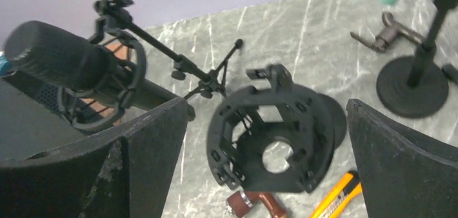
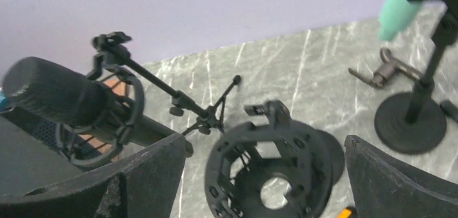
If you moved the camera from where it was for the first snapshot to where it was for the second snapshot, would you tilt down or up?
Up

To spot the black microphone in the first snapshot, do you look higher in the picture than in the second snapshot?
Yes

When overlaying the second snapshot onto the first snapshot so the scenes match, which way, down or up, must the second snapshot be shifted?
Up

